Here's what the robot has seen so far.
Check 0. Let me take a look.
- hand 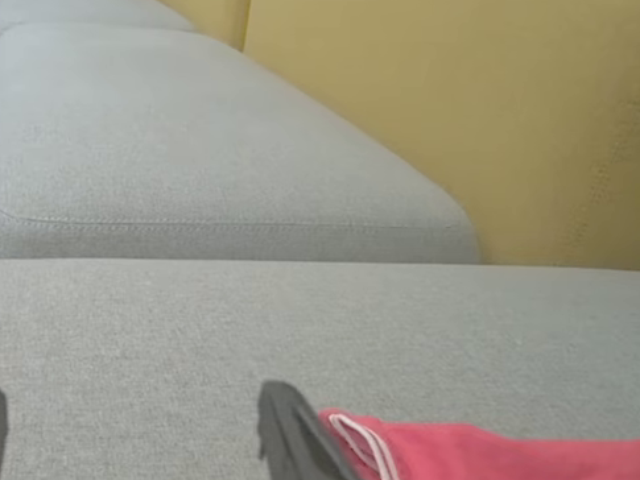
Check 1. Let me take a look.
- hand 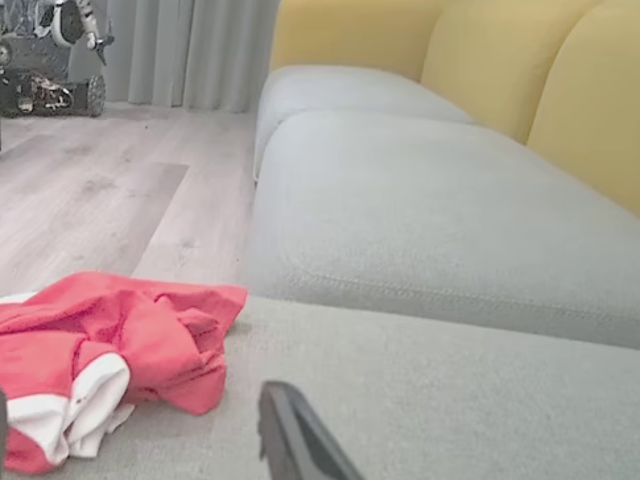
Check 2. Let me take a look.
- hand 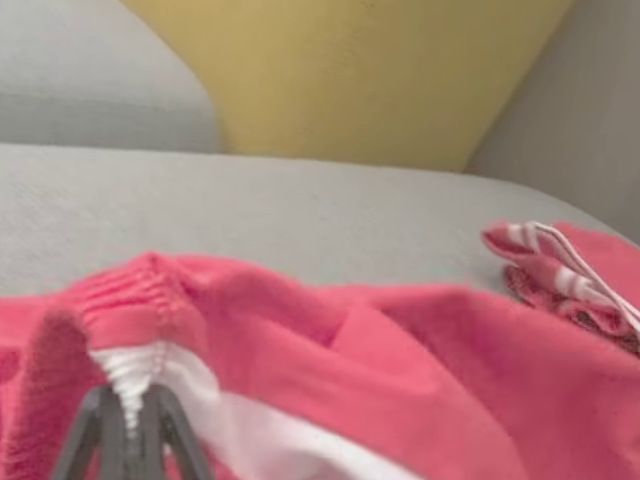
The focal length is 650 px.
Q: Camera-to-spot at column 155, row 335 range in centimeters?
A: 10.2 centimeters
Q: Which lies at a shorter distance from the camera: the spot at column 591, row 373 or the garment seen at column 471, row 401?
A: The garment seen at column 471, row 401
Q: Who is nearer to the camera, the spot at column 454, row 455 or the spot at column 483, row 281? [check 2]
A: The spot at column 454, row 455
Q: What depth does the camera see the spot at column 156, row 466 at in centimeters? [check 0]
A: 26.1 centimeters
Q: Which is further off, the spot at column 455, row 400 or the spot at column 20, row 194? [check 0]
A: The spot at column 20, row 194
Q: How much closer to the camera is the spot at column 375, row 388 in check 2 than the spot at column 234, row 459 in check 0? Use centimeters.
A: 15.7 centimeters
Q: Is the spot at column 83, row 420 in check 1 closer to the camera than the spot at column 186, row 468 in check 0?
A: No
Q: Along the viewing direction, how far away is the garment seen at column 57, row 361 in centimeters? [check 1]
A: 32.6 centimeters
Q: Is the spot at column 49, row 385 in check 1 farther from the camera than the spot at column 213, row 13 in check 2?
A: No
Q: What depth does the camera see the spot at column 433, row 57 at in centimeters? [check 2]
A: 72.7 centimeters
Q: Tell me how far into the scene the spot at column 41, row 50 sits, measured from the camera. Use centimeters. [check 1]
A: 324.9 centimeters
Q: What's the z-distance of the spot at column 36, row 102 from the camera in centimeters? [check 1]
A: 318.8 centimeters
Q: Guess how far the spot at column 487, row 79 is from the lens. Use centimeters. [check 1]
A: 215.8 centimeters
